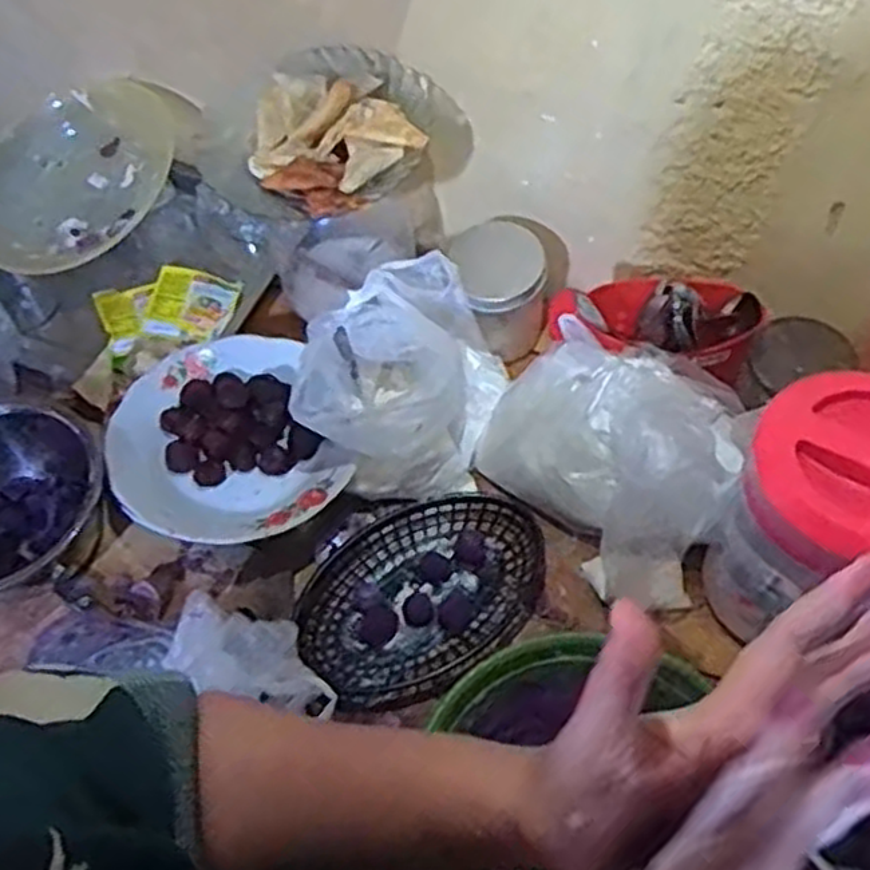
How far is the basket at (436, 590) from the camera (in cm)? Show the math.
Endpoints: (317, 675), (533, 515)
Actual span ≈ 22.3 cm
Span in the image = √((533 - 317)² + (675 - 515)²) = 269 px
Focal length ≈ 910 px
Depth = focal length × actual span / span in the image = 910 × 22.3 / 269 = 75.4 cm
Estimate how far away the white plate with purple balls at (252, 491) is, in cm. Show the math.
Endpoints: (106, 466), (353, 466)
Actual span ≈ 21.0 cm
Span in the image = 353 - 106 = 247 px
Depth = focal length × actual span / span in the image = 910 × 21.0 / 247 = 77.4 cm
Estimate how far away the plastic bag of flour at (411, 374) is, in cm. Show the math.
Endpoints: (399, 260), (399, 498)
Actual span ≈ 20.5 cm
Span in the image = 498 - 260 = 238 px
Depth = focal length × actual span / span in the image = 910 × 20.5 / 238 = 78.4 cm
